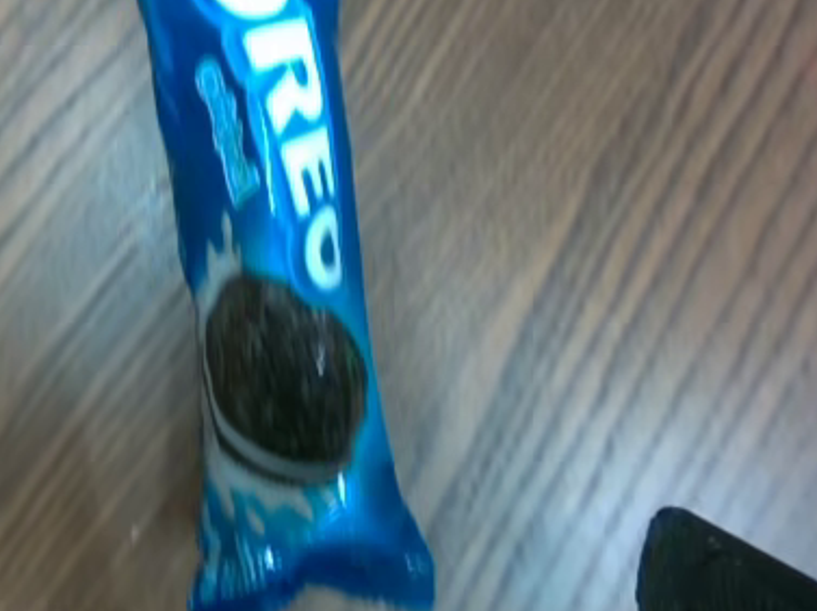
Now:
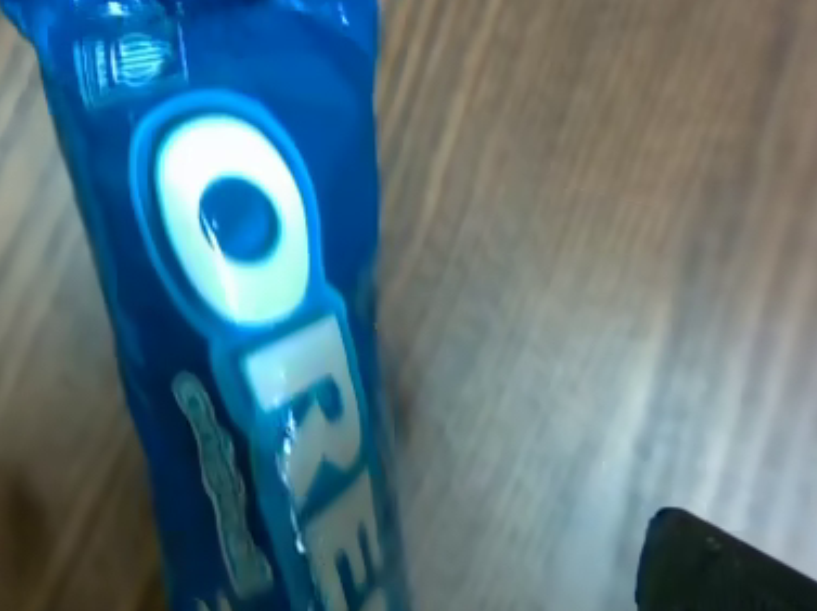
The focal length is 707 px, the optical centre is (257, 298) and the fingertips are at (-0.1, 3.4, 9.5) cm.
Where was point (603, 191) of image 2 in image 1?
[551, 108]
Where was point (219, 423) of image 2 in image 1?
[226, 85]
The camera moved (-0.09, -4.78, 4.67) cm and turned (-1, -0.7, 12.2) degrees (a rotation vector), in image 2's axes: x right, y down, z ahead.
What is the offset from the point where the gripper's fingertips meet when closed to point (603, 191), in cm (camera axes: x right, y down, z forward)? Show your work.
Match in image 1: (551, 108)
Lens distortion: small
Corrected for the turn = (551, 108) rotated by (1, 0.7, -12.2) degrees = (514, 34)
Shift in y = 34 - 191 = -157 px
Pixels from centre = 34 - 298 = -264 px
Depth = (focal length * move down - pixels from centre * move ahead) / shift = (707 * (-4.78) - (-264) * 4.67) / (-157) = (-3379.46 - (-1232.88)) / (-157) = -2146.58 / (-157) = 13.7 cm
Right of the camera = (x - centre x) * depth / focal length = (603 - 257) * 13.7 / 707 = 6.7 cm
Down from the camera = (y - centre y) * depth / focal length = (191 - 298) * 13.7 / 707 = -2.1 cm
From the fingertips = (right, down, depth) - fingertips = (6.7, -2.1, 13.7) - (-0.1, 3.4, 9.5) = (6.8, -5.5, 4.2) cm
Between the fingers? no
